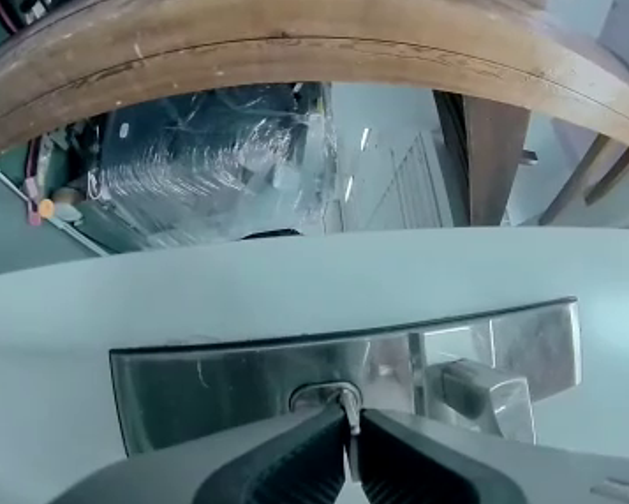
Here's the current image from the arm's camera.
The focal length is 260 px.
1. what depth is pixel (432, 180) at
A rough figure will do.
2.62 m
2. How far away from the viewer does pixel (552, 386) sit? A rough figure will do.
0.13 m
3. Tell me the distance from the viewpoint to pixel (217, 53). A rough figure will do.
0.32 m
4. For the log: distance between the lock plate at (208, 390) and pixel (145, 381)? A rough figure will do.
0.04 m
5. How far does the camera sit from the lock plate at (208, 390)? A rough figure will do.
0.13 m
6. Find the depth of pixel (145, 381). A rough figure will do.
0.13 m
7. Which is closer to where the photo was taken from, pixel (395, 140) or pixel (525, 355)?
Pixel (525, 355)
